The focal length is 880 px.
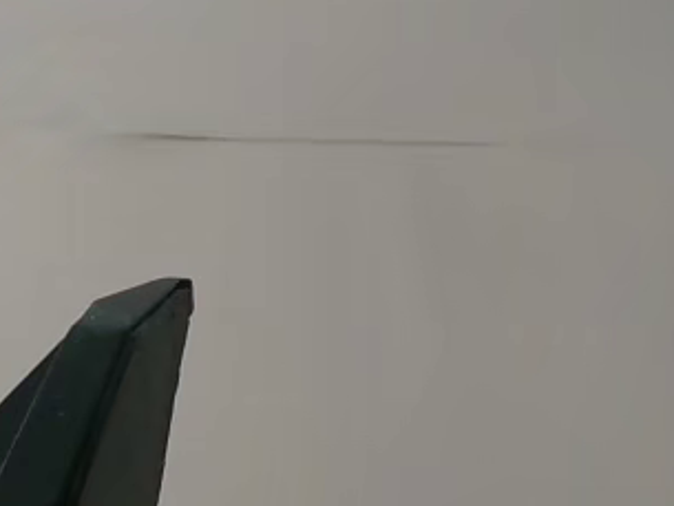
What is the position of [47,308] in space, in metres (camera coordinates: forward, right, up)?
(0.314, -0.102, -0.020)

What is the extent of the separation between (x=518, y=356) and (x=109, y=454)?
21.0 cm

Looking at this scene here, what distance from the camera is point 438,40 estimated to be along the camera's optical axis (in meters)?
0.53

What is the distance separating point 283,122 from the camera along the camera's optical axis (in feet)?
1.45

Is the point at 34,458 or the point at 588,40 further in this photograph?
the point at 588,40

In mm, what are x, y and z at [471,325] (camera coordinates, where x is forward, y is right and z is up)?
(297, 46, -25)

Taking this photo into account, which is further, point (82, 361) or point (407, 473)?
point (407, 473)

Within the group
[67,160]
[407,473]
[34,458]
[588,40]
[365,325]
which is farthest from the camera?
[588,40]

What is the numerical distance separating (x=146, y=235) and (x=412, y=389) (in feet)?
0.46

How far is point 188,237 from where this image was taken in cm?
35.3

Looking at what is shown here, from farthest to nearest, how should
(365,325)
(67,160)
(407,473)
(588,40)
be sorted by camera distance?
(588,40) → (67,160) → (365,325) → (407,473)

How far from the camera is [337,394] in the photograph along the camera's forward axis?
271mm

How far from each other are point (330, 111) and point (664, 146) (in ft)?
0.54

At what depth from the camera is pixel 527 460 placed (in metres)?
0.24

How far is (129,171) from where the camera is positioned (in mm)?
403

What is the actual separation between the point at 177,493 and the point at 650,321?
6.59 inches

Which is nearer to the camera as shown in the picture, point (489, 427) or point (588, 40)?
point (489, 427)

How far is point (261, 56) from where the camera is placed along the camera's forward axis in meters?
0.52

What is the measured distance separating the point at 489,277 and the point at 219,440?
122mm

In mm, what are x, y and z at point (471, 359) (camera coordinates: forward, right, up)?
(282, 44, -35)

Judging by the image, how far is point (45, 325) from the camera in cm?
30.5

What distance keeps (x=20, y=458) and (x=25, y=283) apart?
260mm

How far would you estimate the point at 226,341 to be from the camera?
295mm
